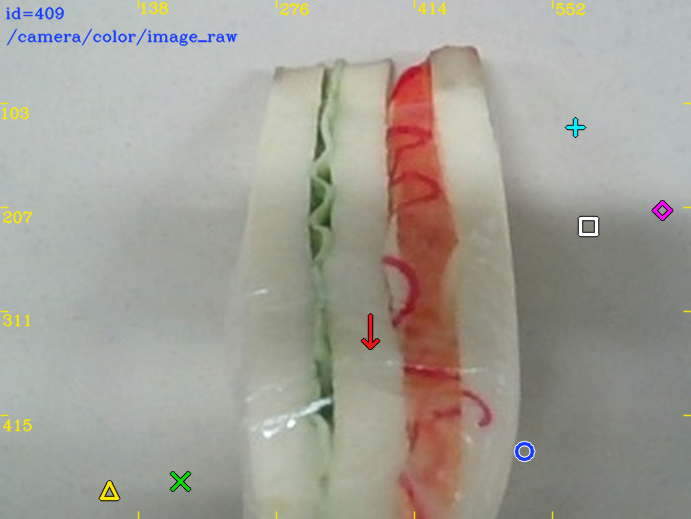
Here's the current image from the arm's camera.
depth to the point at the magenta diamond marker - 21.0 cm
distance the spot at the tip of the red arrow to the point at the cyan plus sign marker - 8.3 cm
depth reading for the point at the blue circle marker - 22.6 cm
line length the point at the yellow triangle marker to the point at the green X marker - 1.9 cm
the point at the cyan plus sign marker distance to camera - 20.7 cm
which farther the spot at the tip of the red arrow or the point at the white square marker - the point at the white square marker
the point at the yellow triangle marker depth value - 23.6 cm
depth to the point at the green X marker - 23.4 cm
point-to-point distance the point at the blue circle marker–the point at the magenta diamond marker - 7.1 cm
